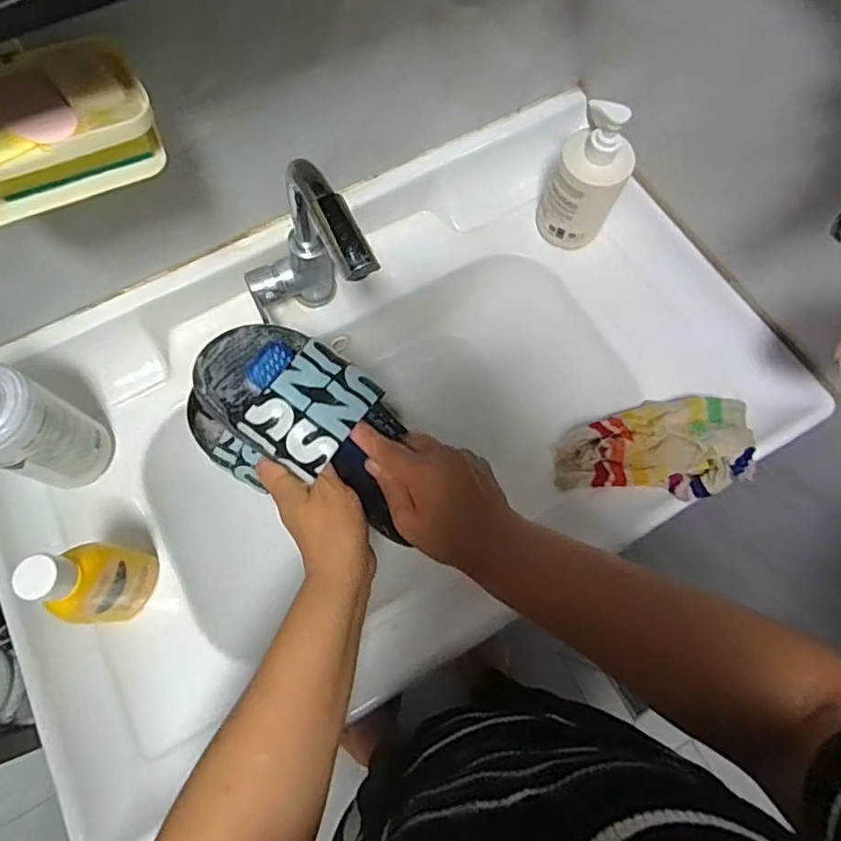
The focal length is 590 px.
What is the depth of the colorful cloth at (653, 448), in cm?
61.4
